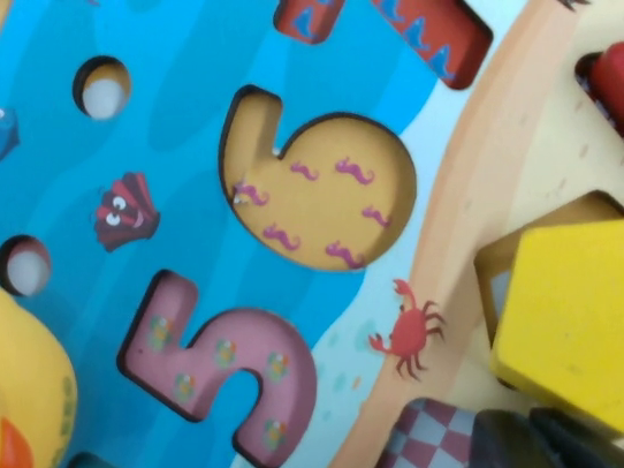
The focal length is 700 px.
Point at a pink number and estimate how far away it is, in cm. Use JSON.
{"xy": [251, 340], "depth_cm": 11.7}
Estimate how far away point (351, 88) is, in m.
0.114
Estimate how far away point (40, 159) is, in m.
0.125
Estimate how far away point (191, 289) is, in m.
0.119
